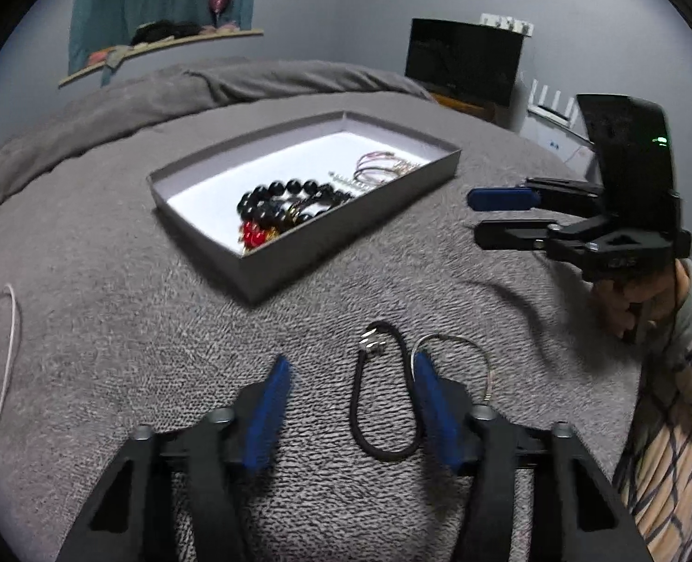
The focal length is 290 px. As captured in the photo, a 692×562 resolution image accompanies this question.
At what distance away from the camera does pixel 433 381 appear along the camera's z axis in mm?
94

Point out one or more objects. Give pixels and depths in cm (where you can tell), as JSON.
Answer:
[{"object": "tray", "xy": [353, 235], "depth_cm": 20.3}, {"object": "thin wire bangle", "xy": [455, 358]}, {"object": "bed", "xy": [121, 316], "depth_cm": 14.3}, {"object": "black cord bracelet", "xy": [384, 390]}]

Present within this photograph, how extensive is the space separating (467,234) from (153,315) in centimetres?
23.6

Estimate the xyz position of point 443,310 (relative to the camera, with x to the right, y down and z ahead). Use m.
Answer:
(0.056, 0.017, 0.158)

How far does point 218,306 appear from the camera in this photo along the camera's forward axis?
154mm

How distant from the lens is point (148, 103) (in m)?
0.470

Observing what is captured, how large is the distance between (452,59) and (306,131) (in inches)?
57.25

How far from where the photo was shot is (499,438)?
0.060 metres

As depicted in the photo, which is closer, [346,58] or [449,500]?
[449,500]

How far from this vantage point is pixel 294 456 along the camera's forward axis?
97 millimetres

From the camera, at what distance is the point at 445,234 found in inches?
8.45

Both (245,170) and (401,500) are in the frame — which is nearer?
(401,500)

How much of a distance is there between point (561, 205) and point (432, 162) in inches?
4.87

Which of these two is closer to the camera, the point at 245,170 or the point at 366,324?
the point at 366,324

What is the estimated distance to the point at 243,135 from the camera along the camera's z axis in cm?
28.1

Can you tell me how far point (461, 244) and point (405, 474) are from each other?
0.168m

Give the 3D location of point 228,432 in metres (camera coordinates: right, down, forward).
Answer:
(-0.035, 0.044, 0.070)

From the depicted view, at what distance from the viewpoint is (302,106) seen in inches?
22.10
